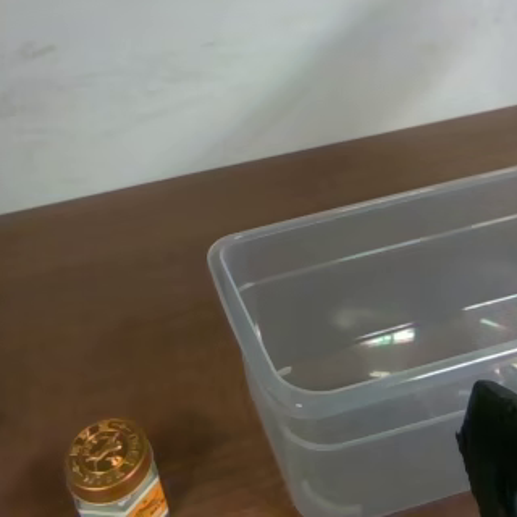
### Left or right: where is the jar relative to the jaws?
left

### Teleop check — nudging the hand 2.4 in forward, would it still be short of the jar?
yes

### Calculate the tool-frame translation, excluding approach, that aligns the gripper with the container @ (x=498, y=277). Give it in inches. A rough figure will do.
right: 8 / down: 4

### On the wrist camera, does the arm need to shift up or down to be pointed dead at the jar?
down

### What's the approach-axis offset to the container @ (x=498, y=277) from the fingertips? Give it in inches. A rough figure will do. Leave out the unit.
9

